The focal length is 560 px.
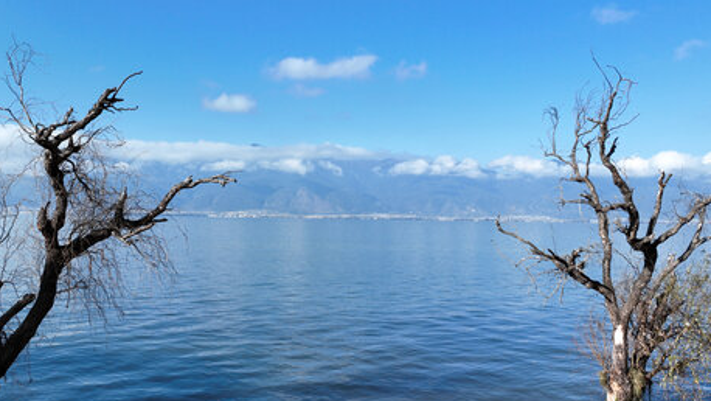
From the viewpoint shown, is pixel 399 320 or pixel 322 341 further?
pixel 399 320

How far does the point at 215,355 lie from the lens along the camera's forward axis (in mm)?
28855

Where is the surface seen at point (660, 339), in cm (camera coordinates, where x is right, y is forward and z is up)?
(1055, 2032, -488)

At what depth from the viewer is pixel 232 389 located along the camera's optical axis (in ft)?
75.7

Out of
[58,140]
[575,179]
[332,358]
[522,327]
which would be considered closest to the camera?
[58,140]

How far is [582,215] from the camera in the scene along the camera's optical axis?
21.3 m

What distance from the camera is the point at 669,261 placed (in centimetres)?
2011

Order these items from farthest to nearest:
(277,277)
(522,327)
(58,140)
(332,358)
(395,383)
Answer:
(277,277) > (522,327) > (332,358) > (395,383) > (58,140)

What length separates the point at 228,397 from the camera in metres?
22.1

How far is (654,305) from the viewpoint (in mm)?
20858

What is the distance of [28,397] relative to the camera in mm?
21078

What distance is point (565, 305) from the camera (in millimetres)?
49276

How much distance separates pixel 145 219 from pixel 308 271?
59.2 m

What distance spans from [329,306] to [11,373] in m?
26.3

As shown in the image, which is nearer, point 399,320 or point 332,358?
point 332,358

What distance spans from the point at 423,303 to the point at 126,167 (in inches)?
1435

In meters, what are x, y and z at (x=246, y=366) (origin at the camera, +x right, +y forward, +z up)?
(-5.45, 26.99, -8.21)

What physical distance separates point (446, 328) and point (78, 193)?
2802cm

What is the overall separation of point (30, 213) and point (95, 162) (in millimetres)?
3165

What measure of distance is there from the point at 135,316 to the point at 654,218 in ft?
106

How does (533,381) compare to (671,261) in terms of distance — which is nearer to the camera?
(671,261)

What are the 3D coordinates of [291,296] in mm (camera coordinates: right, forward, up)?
(-6108, 51687, -8978)

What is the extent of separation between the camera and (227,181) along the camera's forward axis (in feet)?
50.9
